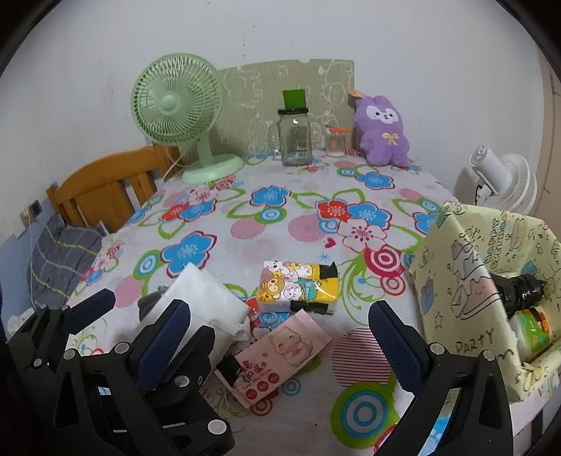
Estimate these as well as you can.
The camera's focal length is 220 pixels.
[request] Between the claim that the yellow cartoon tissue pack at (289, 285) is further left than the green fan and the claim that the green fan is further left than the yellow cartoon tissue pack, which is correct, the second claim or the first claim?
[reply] The second claim
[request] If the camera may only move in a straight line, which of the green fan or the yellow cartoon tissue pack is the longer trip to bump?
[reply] The green fan
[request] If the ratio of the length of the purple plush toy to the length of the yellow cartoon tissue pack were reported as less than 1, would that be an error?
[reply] Yes
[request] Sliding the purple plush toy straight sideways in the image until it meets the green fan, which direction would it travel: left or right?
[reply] Left
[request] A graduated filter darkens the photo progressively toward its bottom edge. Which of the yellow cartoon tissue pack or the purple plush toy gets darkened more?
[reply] The yellow cartoon tissue pack
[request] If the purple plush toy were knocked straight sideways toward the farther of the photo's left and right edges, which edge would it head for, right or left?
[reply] Left
